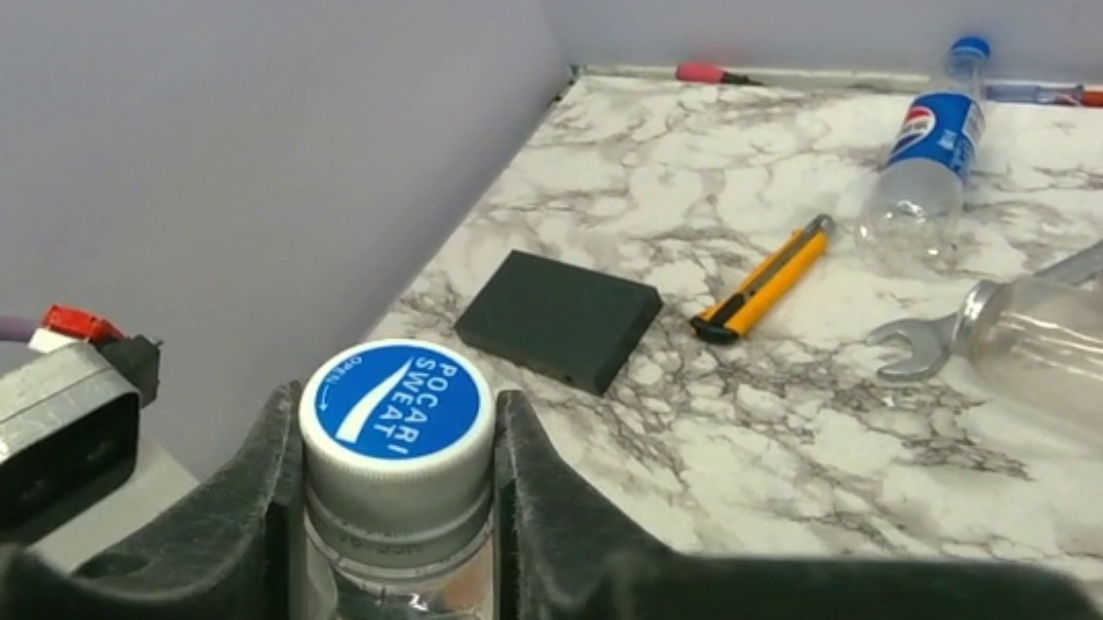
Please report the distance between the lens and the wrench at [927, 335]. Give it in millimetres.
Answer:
551 millimetres
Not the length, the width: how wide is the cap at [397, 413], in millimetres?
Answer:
27 millimetres
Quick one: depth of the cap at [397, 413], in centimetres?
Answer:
12.0 centimetres
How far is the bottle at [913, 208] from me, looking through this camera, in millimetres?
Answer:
593 millimetres
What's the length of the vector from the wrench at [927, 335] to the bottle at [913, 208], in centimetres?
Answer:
10.3 centimetres
